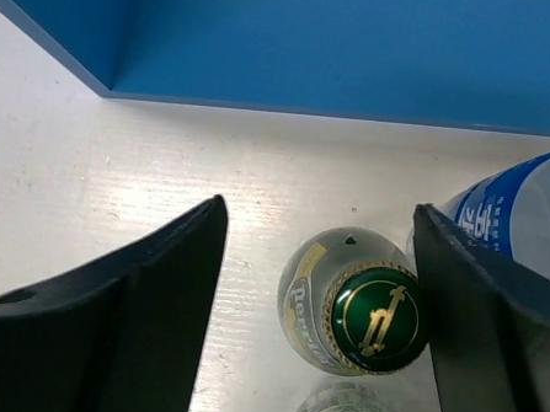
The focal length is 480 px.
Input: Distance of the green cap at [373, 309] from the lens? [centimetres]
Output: 11.7
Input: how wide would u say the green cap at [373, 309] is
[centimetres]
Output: 2.5
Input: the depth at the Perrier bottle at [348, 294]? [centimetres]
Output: 11.8
